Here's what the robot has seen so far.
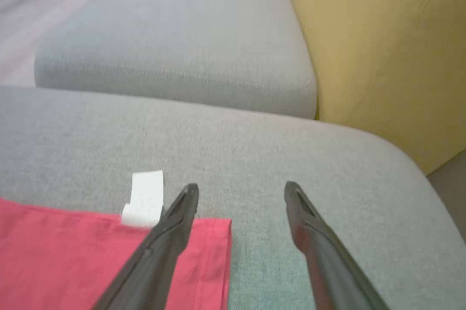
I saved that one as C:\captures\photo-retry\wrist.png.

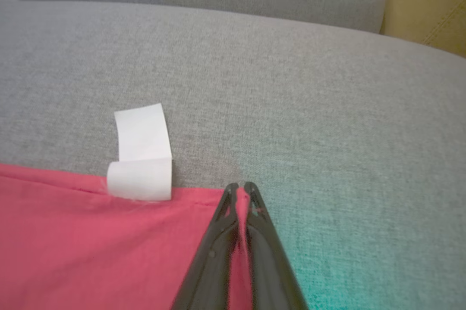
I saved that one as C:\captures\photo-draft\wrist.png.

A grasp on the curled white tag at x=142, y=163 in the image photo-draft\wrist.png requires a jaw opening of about 0.027 metres.
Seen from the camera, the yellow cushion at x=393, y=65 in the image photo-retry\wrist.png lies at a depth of 0.302 metres.
